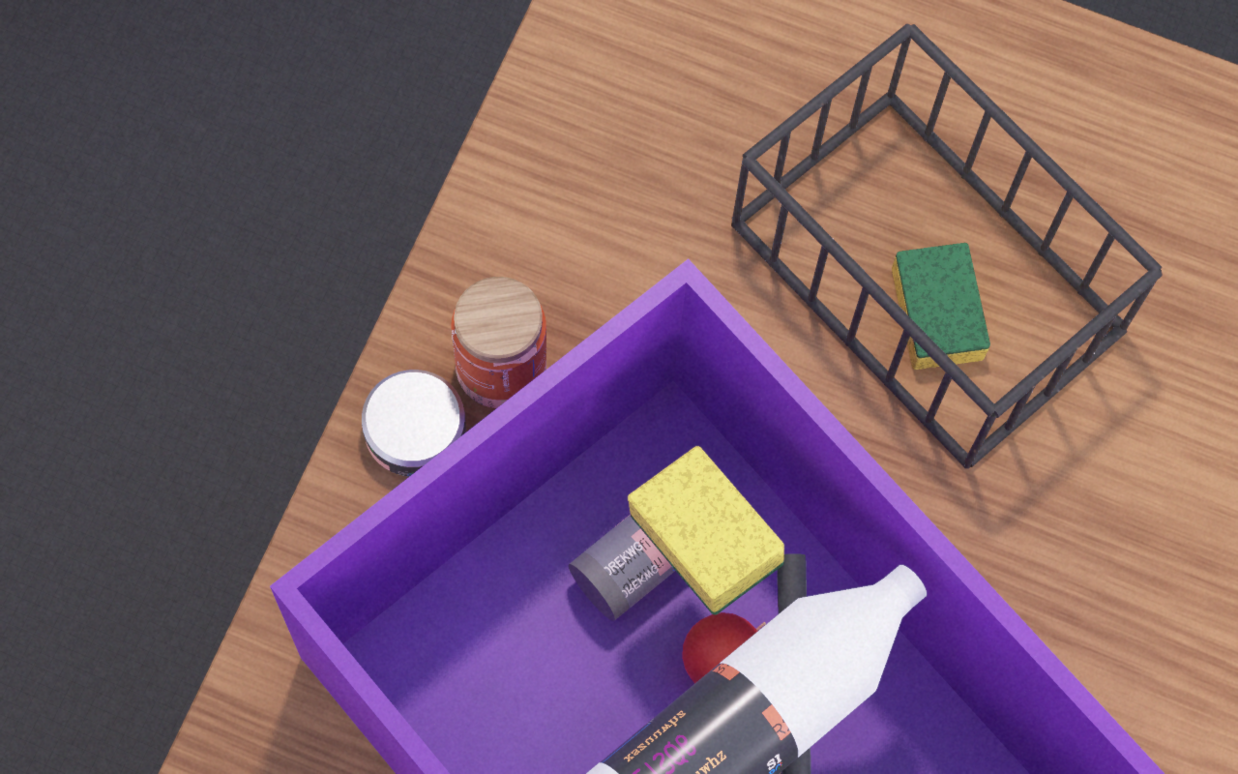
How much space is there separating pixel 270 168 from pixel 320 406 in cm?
33.2

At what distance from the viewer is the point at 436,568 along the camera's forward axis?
1940 millimetres

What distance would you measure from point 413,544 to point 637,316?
9.84 inches

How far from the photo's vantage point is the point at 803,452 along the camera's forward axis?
1.836 m

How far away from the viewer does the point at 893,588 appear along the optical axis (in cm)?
174.8

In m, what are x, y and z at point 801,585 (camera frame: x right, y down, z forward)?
(0.137, 0.150, 1.787)

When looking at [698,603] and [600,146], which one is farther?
[600,146]

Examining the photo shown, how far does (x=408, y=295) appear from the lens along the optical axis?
2027 millimetres

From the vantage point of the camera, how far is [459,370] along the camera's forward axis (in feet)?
6.413

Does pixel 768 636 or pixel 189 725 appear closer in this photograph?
pixel 768 636

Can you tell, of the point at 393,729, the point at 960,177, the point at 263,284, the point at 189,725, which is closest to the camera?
the point at 393,729

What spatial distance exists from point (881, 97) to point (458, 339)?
0.462 metres

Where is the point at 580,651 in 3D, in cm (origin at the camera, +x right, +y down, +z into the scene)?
(-3.1, 21.4, 192.2)

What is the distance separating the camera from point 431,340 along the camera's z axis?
2.014 m

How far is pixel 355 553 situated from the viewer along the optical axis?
1746mm

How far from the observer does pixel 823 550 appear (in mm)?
1956

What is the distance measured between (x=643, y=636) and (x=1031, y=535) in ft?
1.096
